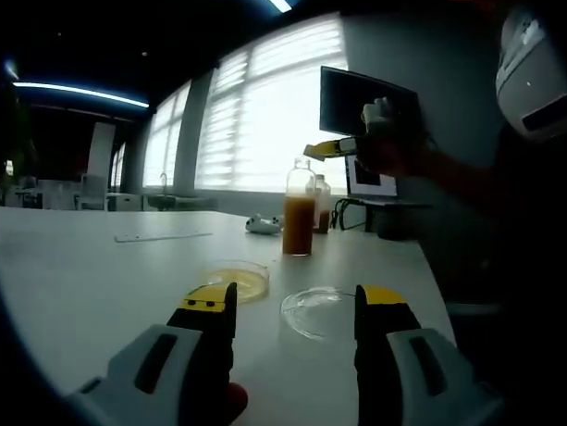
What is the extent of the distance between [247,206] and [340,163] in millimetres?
857

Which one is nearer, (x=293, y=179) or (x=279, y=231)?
(x=293, y=179)

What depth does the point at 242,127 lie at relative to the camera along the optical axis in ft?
5.780

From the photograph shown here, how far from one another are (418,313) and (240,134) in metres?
1.922

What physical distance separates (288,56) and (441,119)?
1523 mm

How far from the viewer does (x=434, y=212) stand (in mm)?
913

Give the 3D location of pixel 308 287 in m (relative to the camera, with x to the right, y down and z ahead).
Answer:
(0.035, 0.107, 0.268)

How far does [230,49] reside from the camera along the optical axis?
1.925 m

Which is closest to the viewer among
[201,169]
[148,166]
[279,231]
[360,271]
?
[360,271]

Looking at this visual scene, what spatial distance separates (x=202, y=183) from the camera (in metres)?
2.067

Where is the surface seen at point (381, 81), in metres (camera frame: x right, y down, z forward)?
(0.551, -0.740, 0.824)

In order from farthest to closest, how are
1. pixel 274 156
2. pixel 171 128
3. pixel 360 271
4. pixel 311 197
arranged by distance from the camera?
pixel 171 128 → pixel 274 156 → pixel 311 197 → pixel 360 271

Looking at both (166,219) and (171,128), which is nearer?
(166,219)

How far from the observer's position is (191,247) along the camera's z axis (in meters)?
0.420

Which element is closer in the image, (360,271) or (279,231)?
(360,271)

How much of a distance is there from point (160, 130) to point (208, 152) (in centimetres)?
200.8

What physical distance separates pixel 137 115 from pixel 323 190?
17.174 ft

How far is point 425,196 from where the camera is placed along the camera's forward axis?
942 millimetres

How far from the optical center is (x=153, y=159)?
3.068 metres

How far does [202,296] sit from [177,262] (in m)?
0.272

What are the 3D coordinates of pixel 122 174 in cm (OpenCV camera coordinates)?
(-457.8, -100.2, 409.7)

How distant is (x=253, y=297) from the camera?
22.7 cm

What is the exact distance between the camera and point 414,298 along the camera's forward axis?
0.653ft
